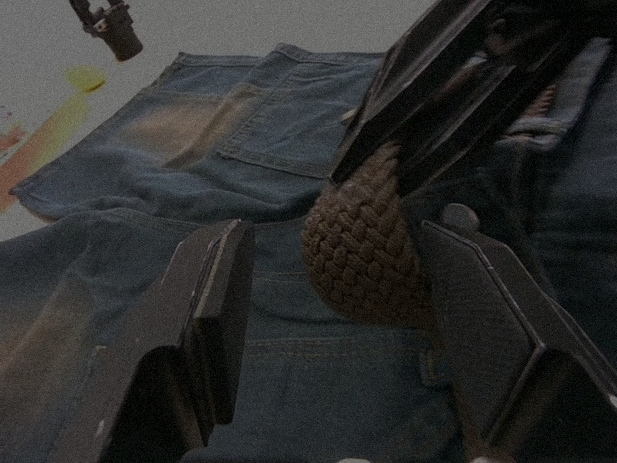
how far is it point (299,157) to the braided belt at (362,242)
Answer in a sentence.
A straight line from point (299,157) to the braided belt at (362,242) would be 0.21 meters long.
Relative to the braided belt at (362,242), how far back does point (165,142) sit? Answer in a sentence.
The front-to-back separation from the braided belt at (362,242) back to point (165,142) is 0.29 meters.
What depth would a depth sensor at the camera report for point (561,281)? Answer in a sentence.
The depth of point (561,281) is 0.18 meters.
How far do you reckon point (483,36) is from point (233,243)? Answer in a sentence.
Measured in 3D, the distance from point (483,36) to point (233,243) is 0.09 meters.
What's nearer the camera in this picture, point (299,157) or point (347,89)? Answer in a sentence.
Between point (299,157) and point (347,89), the one more in the foreground is point (299,157).
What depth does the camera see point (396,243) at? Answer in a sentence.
The camera is separated from point (396,243) by 0.11 meters.
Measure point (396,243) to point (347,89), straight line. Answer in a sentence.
Point (347,89) lies at a distance from point (396,243) of about 0.28 meters.
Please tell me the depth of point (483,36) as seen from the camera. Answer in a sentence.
From the lens, point (483,36) is about 0.10 meters away.
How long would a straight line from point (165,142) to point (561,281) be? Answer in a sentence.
A string stretched from point (165,142) to point (561,281) would measure 0.36 meters.
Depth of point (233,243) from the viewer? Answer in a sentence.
Looking through the camera, point (233,243) is about 0.08 meters away.
